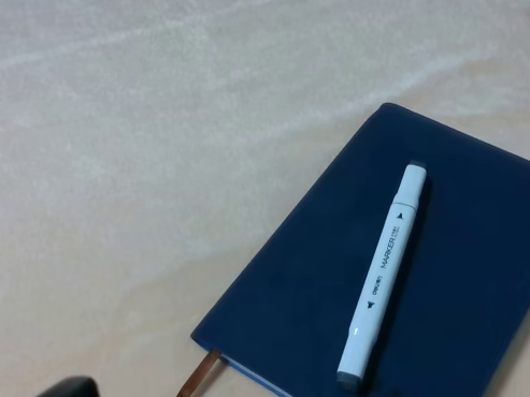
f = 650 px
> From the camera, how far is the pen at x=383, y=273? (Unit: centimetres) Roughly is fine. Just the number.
36
